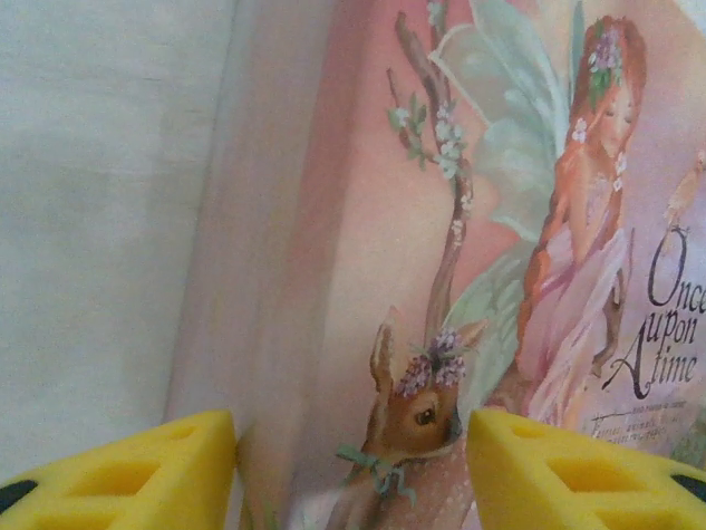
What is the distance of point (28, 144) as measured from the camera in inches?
4.43

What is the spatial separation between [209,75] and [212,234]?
5.2 centimetres

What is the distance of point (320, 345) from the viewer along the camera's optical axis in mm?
74

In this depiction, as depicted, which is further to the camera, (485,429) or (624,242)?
(624,242)

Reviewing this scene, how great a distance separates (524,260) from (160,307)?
10.8 centimetres

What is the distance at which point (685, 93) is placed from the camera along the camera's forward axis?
0.131 metres

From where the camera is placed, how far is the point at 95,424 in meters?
0.133

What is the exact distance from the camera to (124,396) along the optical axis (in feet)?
0.448

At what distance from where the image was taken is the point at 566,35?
9.9 cm

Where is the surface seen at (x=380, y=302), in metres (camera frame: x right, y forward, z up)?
(0.005, 0.079, -0.007)

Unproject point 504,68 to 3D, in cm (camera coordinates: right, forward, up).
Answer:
(3.1, 8.9, 4.0)

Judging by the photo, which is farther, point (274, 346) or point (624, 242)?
point (624, 242)

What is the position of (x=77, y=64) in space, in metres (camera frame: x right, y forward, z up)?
(-0.074, 0.115, 0.054)

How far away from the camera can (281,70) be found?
9.3 cm

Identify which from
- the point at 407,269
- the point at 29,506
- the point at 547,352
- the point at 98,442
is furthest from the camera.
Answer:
the point at 98,442

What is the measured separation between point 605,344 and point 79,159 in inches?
6.27

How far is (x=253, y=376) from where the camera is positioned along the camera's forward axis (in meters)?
0.088

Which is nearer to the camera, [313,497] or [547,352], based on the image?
[313,497]

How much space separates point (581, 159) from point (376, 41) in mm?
63

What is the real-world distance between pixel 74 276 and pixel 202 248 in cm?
3.6

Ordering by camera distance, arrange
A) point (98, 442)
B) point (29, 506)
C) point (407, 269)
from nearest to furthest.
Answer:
point (29, 506), point (407, 269), point (98, 442)

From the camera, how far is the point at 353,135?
7.3cm

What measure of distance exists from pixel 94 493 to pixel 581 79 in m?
0.129
